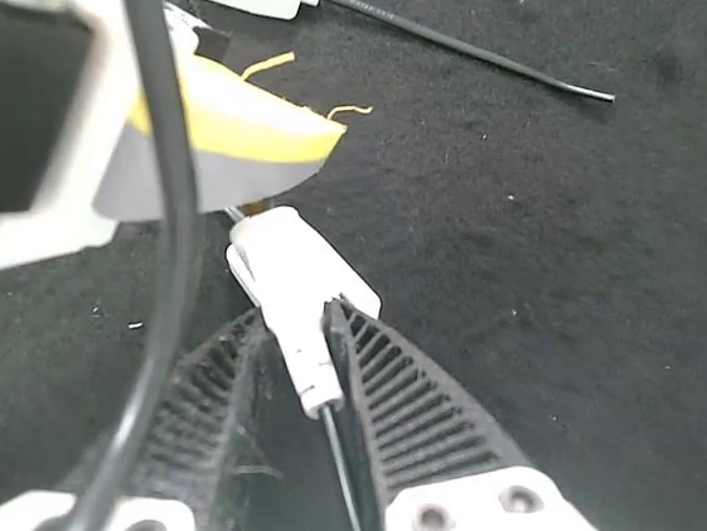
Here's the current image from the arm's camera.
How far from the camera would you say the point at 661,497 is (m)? 0.195 meters
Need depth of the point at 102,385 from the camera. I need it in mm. 184 millimeters
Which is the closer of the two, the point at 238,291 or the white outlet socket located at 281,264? the white outlet socket located at 281,264
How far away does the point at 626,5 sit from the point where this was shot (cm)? 26.7 centimeters
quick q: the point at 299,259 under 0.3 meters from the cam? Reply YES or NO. YES
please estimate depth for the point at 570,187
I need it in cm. 23.0 centimeters
